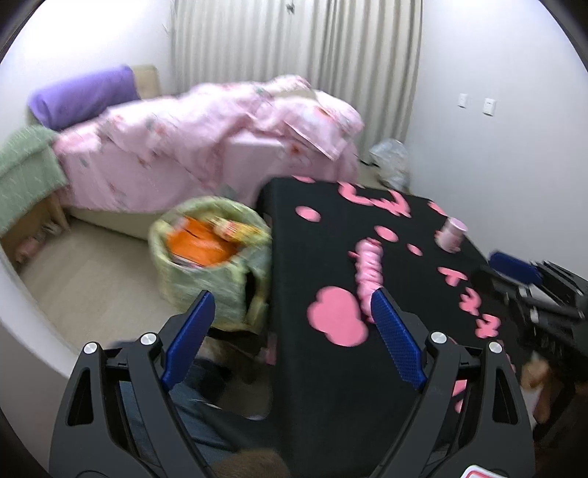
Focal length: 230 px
| the point at (286, 72) vs the bin at (205, 265) nearer | the bin at (205, 265) |
| distance between the point at (179, 169) and the point at (298, 280) | 63.7 cm |
